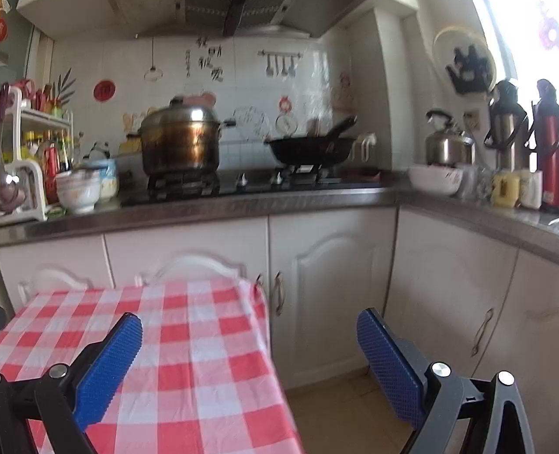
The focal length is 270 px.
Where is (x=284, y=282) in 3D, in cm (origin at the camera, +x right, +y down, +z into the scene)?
(1.5, 14.8, 70.9)

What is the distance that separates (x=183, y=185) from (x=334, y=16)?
0.922m

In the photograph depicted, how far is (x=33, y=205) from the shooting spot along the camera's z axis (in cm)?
46.2

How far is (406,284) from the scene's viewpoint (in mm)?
742

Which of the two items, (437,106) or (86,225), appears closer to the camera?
(86,225)

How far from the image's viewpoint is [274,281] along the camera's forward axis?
2.291ft

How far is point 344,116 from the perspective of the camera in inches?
47.32

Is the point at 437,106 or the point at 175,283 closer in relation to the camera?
the point at 175,283

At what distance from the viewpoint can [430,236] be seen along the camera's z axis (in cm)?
64.1

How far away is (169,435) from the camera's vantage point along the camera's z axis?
0.223m

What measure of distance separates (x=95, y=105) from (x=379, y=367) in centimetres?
124.9

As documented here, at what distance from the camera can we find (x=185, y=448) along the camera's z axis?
210mm

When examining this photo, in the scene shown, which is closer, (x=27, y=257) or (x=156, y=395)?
(x=156, y=395)

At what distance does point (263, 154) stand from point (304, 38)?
0.629 m

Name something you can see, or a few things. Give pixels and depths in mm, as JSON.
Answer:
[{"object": "counter", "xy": [223, 204], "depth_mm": 590}, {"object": "lidded pot", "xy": [181, 143], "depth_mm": 697}, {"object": "floor", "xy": [340, 442], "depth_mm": 640}, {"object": "wok", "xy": [312, 147], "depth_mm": 783}]

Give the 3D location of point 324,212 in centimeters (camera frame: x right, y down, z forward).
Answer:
(11.9, -3.9, 69.5)

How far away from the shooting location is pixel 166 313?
0.482 meters

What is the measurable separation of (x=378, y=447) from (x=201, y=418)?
2.381 ft
